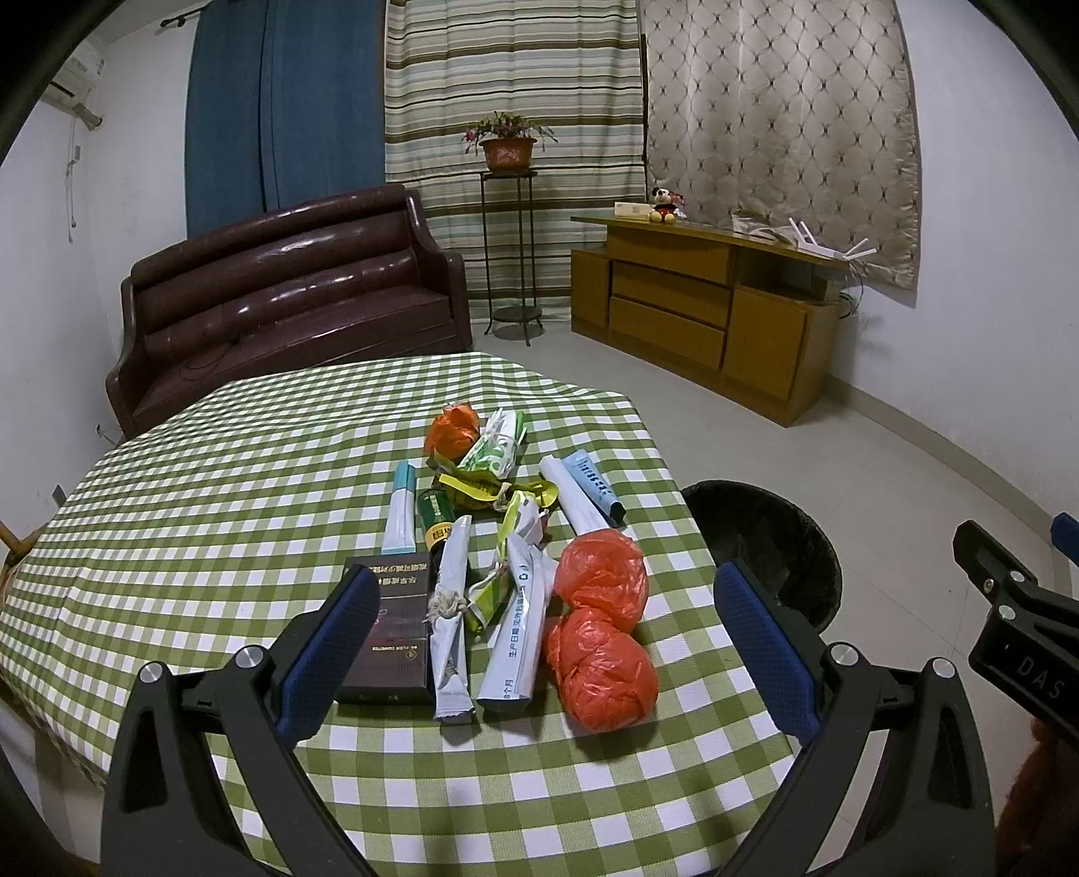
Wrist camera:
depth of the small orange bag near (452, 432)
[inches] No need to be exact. The camera is 12 in from the small orange bag near (452, 432).
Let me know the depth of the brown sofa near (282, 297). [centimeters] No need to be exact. Depth: 166 cm.
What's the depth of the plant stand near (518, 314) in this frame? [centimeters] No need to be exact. 221 cm from the camera.
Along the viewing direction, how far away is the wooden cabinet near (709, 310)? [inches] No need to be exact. The camera is 59 in from the wooden cabinet near (709, 310).
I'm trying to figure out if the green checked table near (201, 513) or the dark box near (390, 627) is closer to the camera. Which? The dark box, it seems.
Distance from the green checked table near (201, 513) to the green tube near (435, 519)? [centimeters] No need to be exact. It comes to 24 cm.
